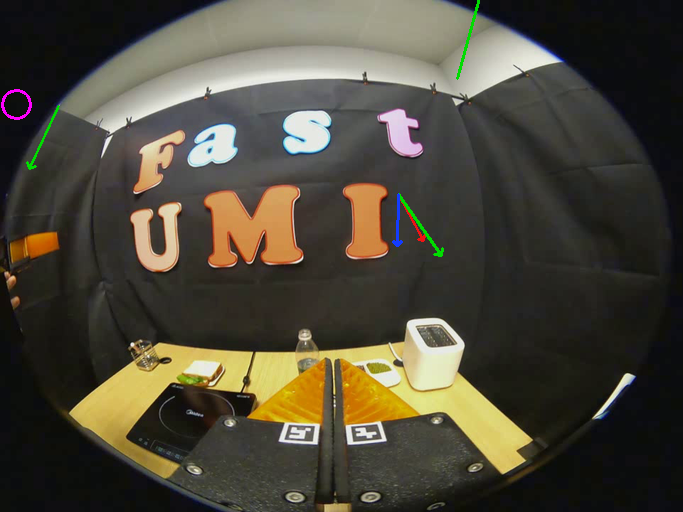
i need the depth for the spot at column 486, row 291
33.1 in
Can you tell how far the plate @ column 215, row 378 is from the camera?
19.9 in
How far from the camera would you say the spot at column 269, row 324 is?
31.0 in
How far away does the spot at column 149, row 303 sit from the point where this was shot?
28.1 in
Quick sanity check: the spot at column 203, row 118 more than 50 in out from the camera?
no
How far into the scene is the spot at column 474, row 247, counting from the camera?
34.2 in
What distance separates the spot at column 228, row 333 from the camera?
30.1 in
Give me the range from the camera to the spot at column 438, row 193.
33.0 in
